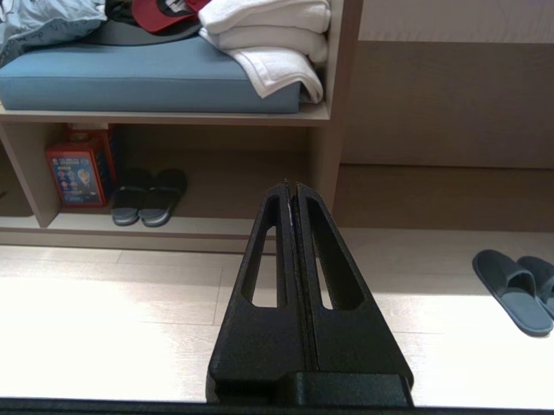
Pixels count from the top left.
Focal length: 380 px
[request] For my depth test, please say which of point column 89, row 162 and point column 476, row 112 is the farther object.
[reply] point column 476, row 112
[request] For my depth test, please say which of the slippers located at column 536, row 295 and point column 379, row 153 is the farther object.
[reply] point column 379, row 153
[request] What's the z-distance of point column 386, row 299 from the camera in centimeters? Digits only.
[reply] 100.5
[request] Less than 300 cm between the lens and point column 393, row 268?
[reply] yes
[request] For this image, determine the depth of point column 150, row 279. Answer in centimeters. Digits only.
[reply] 103.1
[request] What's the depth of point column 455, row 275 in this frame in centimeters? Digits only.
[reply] 108.4
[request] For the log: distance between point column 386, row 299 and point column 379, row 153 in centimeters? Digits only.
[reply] 69.2
